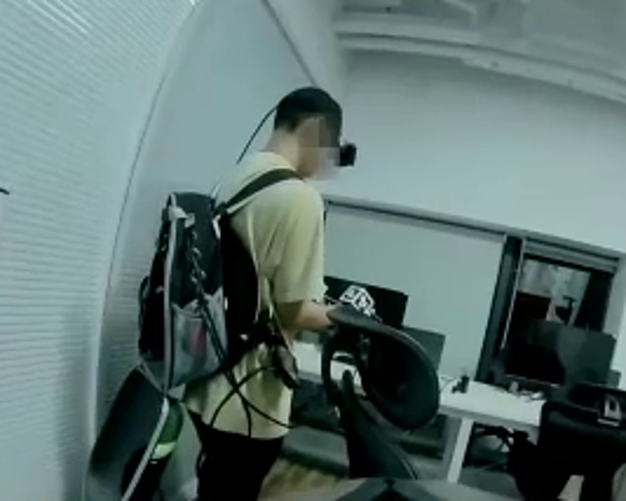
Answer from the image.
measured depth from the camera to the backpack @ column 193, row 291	30.7 in
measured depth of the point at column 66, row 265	37.7 in
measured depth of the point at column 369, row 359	21.7 in
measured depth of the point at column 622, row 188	71.6 in
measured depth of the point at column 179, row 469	58.5 in
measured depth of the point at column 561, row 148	78.9 in
